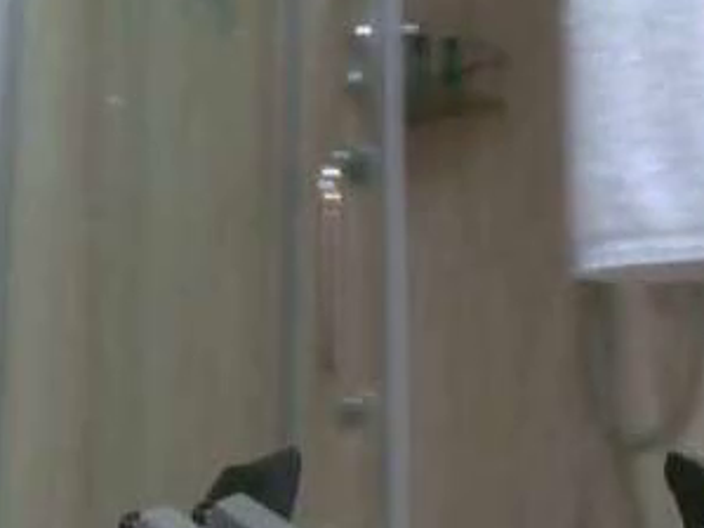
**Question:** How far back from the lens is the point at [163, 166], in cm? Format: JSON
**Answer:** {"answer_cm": 66.5}

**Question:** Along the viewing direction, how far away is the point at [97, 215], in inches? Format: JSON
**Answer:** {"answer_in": 27.9}

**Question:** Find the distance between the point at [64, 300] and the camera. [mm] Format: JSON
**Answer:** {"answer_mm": 726}

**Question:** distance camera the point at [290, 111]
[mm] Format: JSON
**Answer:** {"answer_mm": 580}

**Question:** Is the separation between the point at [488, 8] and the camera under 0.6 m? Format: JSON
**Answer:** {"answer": false}

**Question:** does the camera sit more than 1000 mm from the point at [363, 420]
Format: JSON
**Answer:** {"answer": false}

